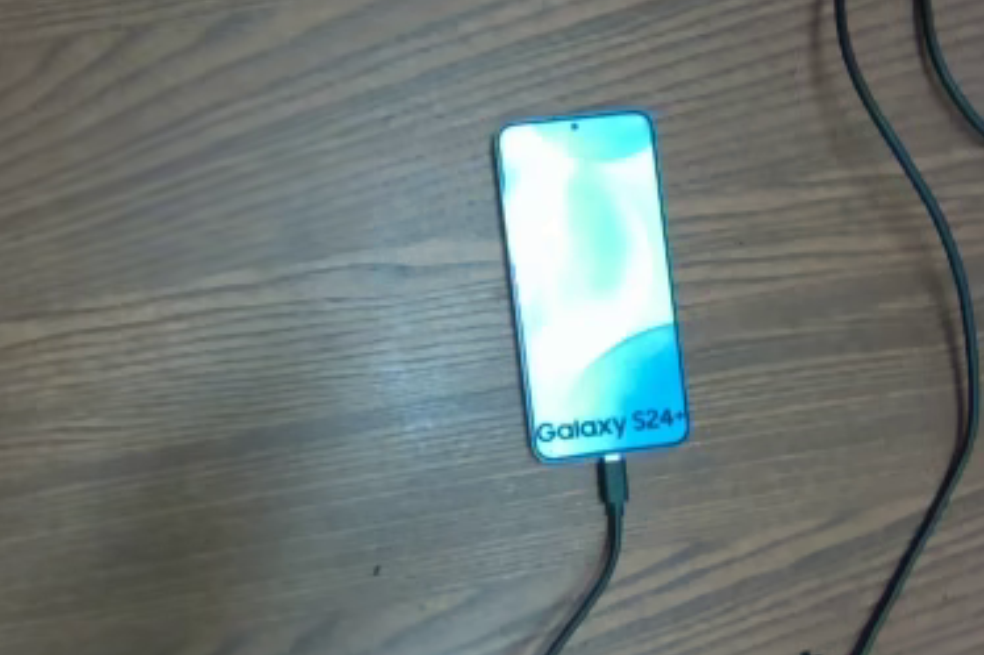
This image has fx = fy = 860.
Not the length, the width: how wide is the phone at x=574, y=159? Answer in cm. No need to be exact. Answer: roughly 7 cm
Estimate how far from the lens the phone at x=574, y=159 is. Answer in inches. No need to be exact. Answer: roughly 16 in
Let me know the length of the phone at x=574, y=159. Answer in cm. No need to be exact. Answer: roughly 16 cm
